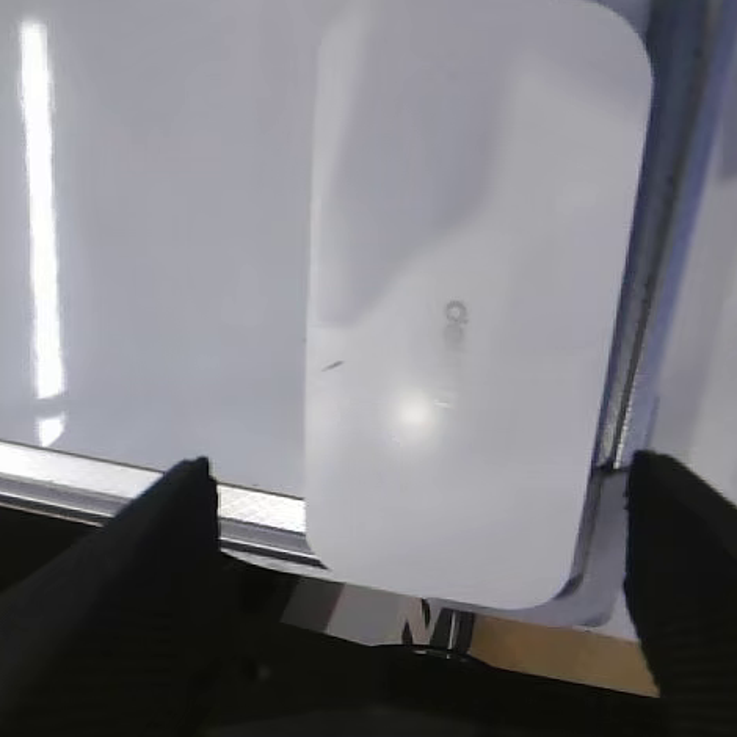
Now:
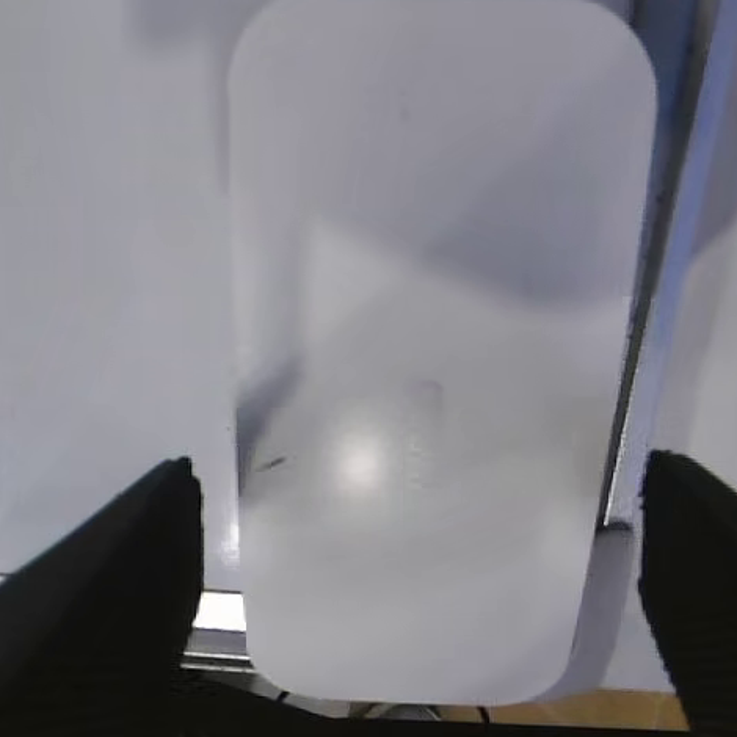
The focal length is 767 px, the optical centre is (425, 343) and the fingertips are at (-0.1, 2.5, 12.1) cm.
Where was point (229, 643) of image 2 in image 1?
[293, 542]
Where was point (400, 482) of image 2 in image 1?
[431, 398]
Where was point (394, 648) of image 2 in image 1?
[423, 543]
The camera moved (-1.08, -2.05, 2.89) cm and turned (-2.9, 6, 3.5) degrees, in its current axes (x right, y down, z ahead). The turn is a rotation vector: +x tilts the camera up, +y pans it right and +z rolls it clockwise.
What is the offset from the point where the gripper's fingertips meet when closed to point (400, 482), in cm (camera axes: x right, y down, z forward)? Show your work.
Same point in image 1: (431, 398)
Lens distortion: small
Corrected for the turn = (431, 398) rotated by (2.9, -6, -3.5) degrees = (353, 361)
Parallax in y = 361 - 482 = -121 px
Pixels from centre = 361 - 343 = 18 px
Depth = (focal length · move down - pixels from centre · move ahead) / parallax = (767 · (-2.05) - 18 · 2.89) / (-121) = (-1572.35 - 52.02) / (-121) = -1624.37 / (-121) = 13.4 cm
Right of the camera = (x - centre x) · depth / focal length = (400 - 425) · 13.4 / 767 = -0.4 cm
Down from the camera = (y - centre y) · depth / focal length = (482 - 343) · 13.4 / 767 = 2.4 cm
From the fingertips = (right, down, depth) - fingertips = (-0.4, 2.4, 13.4) - (-0.1, 2.5, 12.1) = (-0.3, -0.1, 1.3) cm
Would the fingertips close on that exact spot? maybe
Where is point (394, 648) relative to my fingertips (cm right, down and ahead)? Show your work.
Same point in image 1: (423, 543)
Lens distortion: small
Corrected for the turn = (423, 543) rotated by (2.9, -6, -3.5) degrees = (354, 505)
Parallax in y = 505 - 648 = -143 px
Pixels from centre = 505 - 343 = 162 px
Depth = (focal length · move down - pixels from centre · move ahead) / parallax = (767 · (-2.05) - 162 · 2.89) / (-143) = (-1572.35 - 468.18) / (-143) = -2040.53 / (-143) = 14.3 cm
Right of the camera = (x - centre x) · depth / focal length = (394 - 425) · 14.3 / 767 = -0.6 cm
Down from the camera = (y - centre y) · depth / focal length = (648 - 343) · 14.3 / 767 = 5.7 cm
From the fingertips = (right, down, depth) - fingertips = (-0.6, 5.7, 14.3) - (-0.1, 2.5, 12.1) = (-0.5, 3.2, 2.2) cm
Would the fingertips close on that exact spot? no
